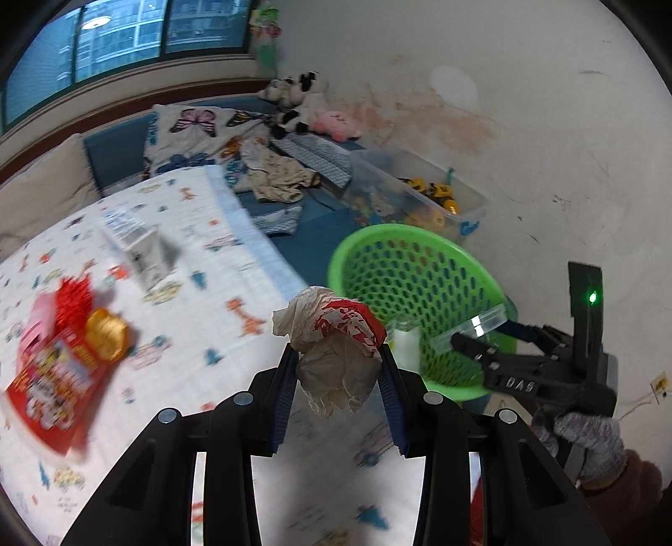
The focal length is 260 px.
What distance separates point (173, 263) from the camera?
267mm

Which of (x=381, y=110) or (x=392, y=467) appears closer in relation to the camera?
(x=392, y=467)

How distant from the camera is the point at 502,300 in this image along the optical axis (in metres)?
0.326

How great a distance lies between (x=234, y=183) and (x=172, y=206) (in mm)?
655

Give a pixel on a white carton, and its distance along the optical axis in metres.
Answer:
(138, 244), 0.198 metres

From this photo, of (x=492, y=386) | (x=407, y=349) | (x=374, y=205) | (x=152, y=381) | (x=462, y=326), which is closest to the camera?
(x=492, y=386)

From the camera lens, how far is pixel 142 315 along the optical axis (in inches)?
8.41

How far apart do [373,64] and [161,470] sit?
1.269m

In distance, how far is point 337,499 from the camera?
14.5cm

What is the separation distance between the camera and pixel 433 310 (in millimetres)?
452

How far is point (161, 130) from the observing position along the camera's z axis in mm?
736

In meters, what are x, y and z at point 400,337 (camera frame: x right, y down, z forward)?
(0.112, 0.090, 0.432)

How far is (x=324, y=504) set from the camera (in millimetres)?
141

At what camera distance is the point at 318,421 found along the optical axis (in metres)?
0.187

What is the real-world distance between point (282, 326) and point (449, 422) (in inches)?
3.38

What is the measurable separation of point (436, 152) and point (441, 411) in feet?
3.259

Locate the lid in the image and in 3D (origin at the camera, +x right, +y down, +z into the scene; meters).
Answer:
[478,326], at (0.145, 0.041, 0.231)

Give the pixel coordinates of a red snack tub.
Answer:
(54, 378)

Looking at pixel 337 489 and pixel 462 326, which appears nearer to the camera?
pixel 337 489

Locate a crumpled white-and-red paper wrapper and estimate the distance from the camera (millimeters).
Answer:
[336, 349], 106 millimeters

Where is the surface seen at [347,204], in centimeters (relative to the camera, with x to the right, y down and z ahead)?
(4.8, -29.9, 92.1)
